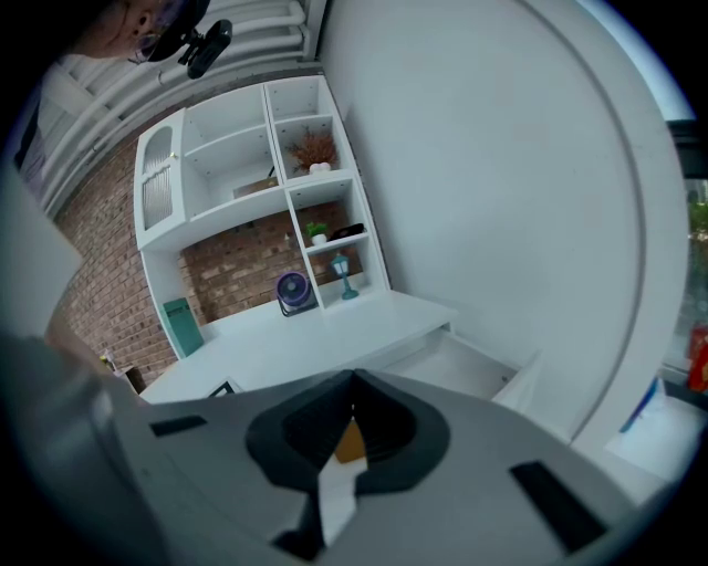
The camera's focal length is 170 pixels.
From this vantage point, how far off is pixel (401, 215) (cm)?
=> Around 65.8 cm.
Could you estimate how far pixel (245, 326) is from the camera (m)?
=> Around 0.757 m.
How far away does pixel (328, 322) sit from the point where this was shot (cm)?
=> Roughly 54.2 cm from the viewpoint.
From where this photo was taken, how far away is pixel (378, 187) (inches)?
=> It's about 28.6 in away.
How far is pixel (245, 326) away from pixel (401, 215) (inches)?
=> Looks like 36.4 in.
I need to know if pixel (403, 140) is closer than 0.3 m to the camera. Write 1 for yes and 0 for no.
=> 0
